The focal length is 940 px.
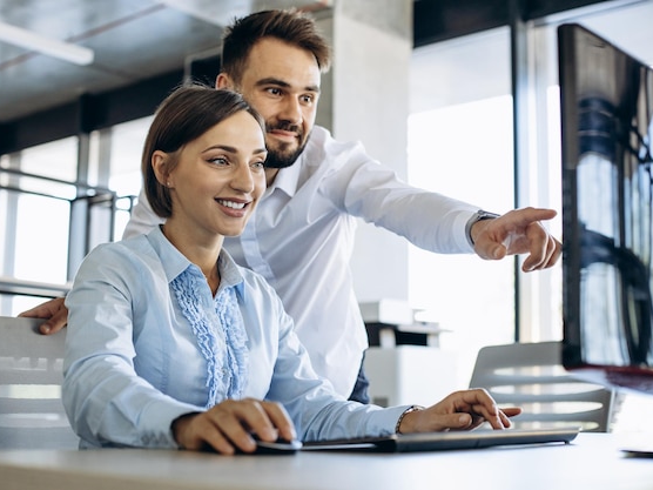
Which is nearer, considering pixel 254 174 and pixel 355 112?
pixel 254 174

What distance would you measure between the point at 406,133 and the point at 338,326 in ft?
11.6

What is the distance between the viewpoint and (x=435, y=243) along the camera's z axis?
5.87 ft

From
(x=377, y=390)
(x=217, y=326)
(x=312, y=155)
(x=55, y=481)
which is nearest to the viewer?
(x=55, y=481)

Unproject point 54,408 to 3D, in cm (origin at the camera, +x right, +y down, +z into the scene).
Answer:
(-41, 25, 141)

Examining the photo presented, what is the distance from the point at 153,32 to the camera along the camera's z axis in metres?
6.27

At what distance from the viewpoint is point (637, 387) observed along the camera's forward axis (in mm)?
820

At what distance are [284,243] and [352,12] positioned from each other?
3.51 metres

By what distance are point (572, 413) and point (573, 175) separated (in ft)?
4.27

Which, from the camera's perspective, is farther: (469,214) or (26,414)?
(469,214)

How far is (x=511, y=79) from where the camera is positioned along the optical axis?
16.6 feet

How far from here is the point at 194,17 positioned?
19.4ft

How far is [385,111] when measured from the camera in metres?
5.35

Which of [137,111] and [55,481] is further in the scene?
[137,111]

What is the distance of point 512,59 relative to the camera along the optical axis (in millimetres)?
5031

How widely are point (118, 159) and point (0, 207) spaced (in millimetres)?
1129

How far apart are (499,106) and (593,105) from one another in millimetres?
4585

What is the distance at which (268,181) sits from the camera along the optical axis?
2.02 m

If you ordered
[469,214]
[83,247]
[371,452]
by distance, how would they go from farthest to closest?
[83,247]
[469,214]
[371,452]

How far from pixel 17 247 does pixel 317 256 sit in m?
6.49

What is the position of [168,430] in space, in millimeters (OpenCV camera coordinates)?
(-150, 176, 891)

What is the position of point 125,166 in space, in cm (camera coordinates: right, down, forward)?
(-170, -66, 790)

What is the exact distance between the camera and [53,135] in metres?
7.87
